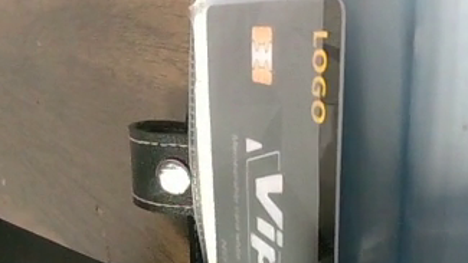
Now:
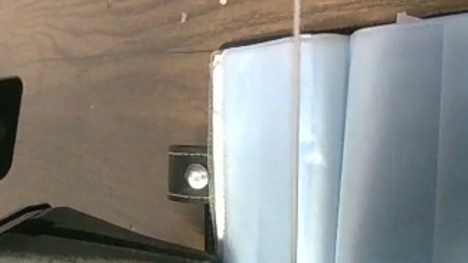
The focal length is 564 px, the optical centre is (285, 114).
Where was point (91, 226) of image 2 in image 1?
[25, 248]
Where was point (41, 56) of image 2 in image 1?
out of view
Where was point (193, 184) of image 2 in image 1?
[168, 187]
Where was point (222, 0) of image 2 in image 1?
out of view
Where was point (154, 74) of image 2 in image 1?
[108, 6]
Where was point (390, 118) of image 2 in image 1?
out of view
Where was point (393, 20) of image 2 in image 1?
out of view
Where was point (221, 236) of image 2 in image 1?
out of view
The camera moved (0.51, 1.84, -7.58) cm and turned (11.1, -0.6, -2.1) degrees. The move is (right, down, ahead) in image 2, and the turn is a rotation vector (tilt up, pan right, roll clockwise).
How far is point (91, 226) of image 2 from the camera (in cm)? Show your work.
Same point in image 1: (25, 248)
Lens distortion: small
With the camera's turn undone = (25, 248) rotated by (-11.1, 0.6, 2.1) degrees = (8, 359)
Disparity in y = 359 - 226 = 133 px
Pixels from centre = 359 - 114 = 245 px
Depth = (focal length * move down - pixels from centre * move ahead) / disparity = (564 * 1.84 - 245 * (-7.58)) / 133 = (1037.76 - (-1857.1)) / 133 = 2894.86 / 133 = 21.8 cm
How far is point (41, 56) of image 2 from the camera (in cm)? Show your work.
Same point in image 1: out of view, so can't triangulate
Estimated depth ≈ 42.7 cm
